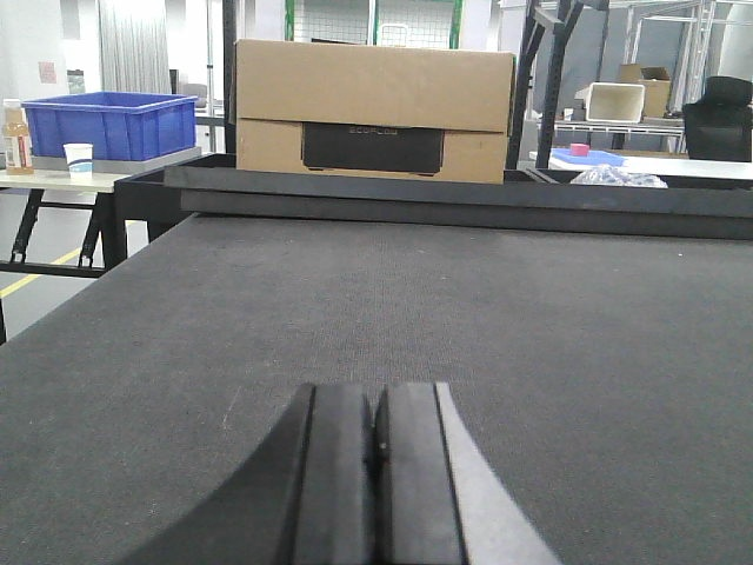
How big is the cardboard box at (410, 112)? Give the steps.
Actual size: about 44.3 cm
Edges: (237, 104), (508, 118)
Size in pixels = sqrt((508 - 237)^2 + (118 - 104)^2) = 271 px
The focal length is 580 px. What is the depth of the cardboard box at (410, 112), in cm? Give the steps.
Distance from the camera = focal length * actual size / size in pixels = 580 * 44.3 / 271 = 94.8 cm
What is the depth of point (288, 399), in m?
0.44
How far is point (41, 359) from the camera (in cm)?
48.9
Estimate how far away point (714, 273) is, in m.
0.79
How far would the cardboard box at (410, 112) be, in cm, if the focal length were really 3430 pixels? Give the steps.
Distance from the camera = focal length * actual size / size in pixels = 3430 * 44.3 / 271 = 560.7 cm
